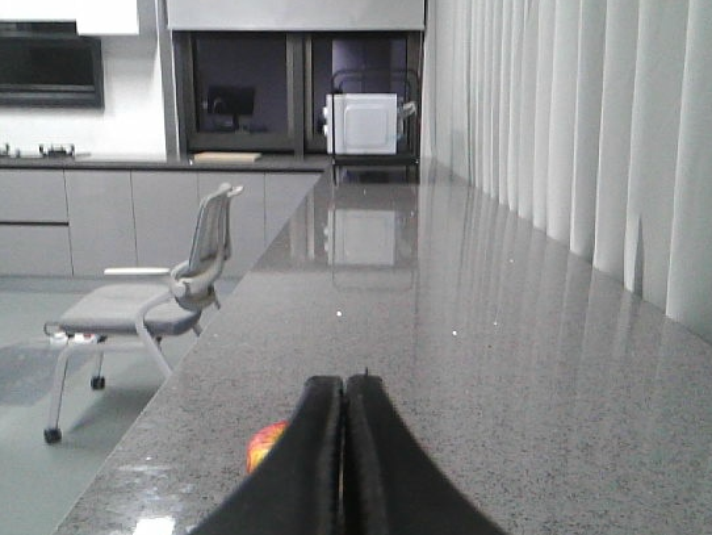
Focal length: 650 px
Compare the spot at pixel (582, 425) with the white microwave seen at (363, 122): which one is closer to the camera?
The spot at pixel (582, 425).
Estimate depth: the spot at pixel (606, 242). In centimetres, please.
123.6 cm.
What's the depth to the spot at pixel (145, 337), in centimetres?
221.3 cm.
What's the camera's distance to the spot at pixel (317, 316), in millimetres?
969 mm.
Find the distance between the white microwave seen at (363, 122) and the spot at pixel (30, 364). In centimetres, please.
186.8 cm.
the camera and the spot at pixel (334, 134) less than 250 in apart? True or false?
True.
